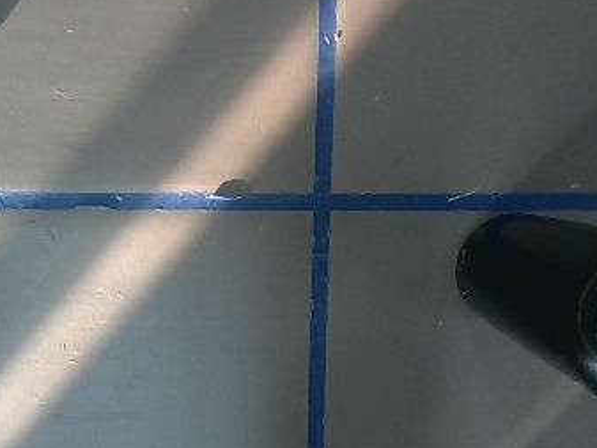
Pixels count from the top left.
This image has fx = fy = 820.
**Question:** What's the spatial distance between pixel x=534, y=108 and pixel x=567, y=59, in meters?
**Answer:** Somewhere around 0.033 m.

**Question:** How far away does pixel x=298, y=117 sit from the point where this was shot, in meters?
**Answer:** 0.477 m, roughly.

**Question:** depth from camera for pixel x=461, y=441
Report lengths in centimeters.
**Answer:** Looks like 50.2 cm.

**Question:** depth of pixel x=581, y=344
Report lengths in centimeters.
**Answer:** Maybe 33.9 cm.

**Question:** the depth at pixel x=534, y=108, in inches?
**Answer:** Somewhere near 19.4 in.

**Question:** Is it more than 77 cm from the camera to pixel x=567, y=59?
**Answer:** Nope.

